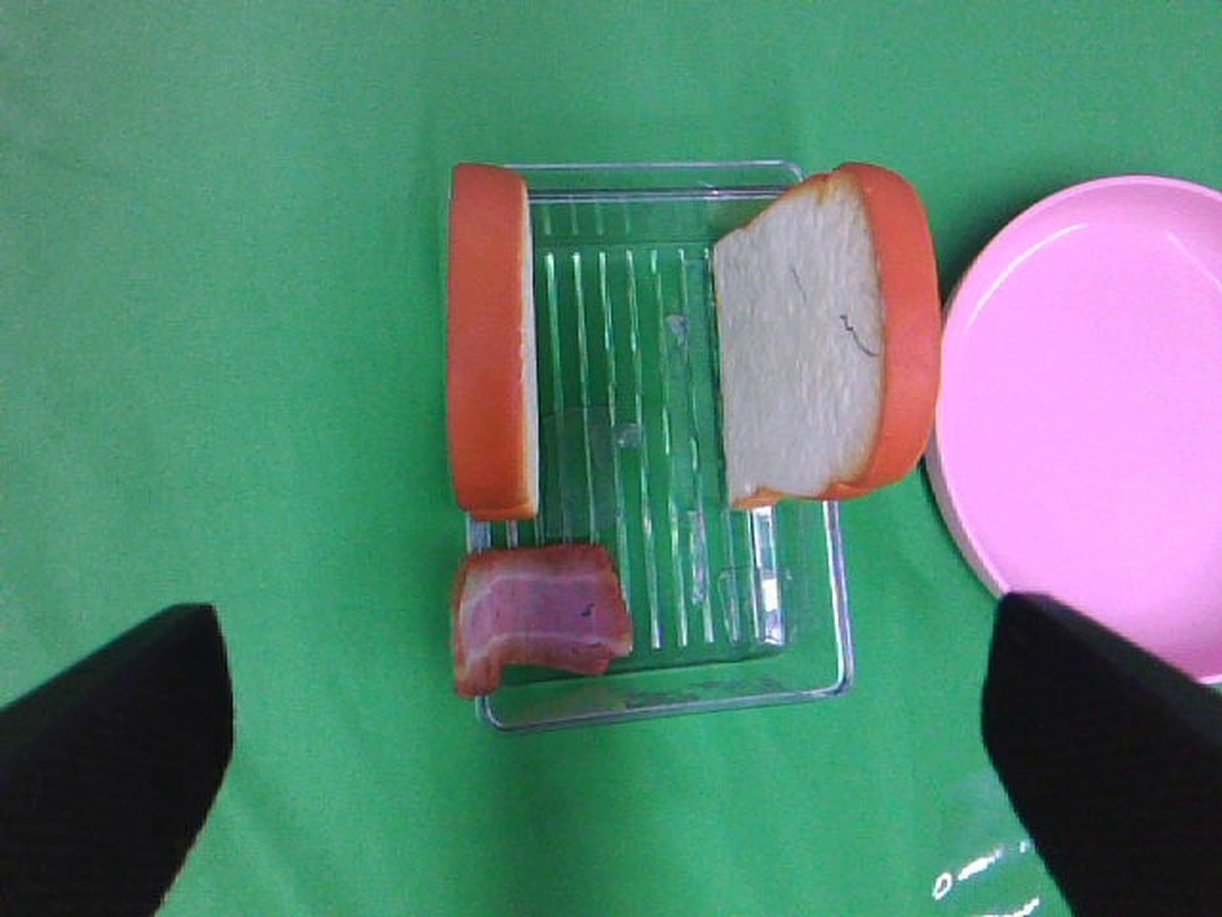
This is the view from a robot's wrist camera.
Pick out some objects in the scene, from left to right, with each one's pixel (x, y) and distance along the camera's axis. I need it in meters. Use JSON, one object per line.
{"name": "bread slice", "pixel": [491, 360], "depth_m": 0.240}
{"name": "clear plastic tray", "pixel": [730, 608], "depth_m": 0.381}
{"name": "bread slice", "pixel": [827, 302], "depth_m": 0.289}
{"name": "pink plate", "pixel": [1075, 451], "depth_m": 0.408}

